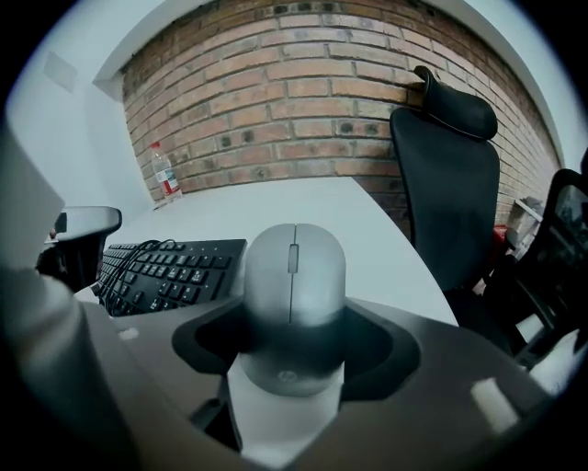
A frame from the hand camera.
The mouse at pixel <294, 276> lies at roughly 70 millimetres from the camera.
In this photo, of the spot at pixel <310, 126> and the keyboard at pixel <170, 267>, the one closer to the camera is the keyboard at pixel <170, 267>.
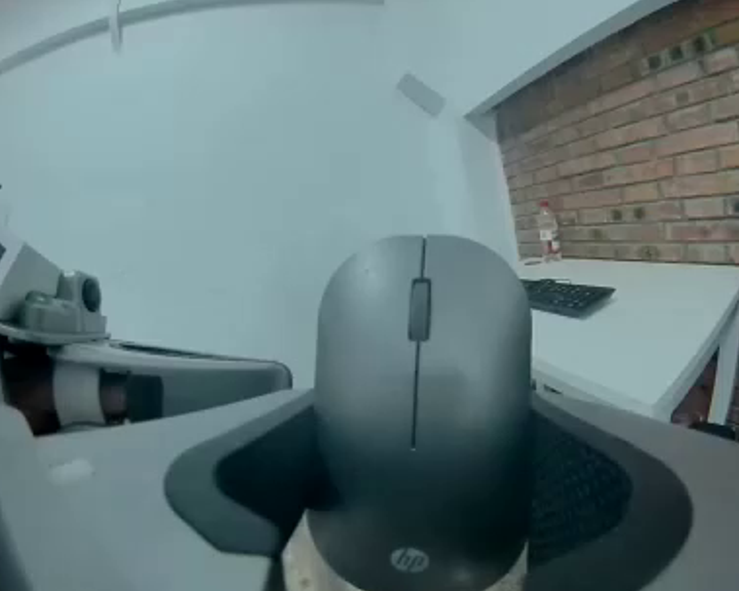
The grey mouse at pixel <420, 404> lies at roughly 71 millimetres from the camera.
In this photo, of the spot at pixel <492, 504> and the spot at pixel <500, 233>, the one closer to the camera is the spot at pixel <492, 504>.
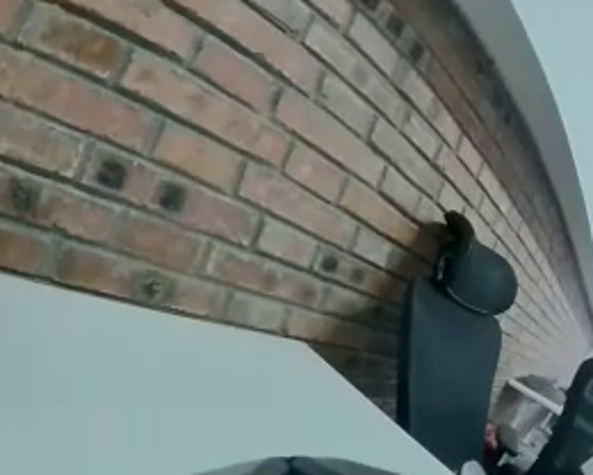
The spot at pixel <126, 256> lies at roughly 398 millimetres from the camera.
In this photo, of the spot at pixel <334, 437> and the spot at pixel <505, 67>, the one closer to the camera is the spot at pixel <334, 437>.
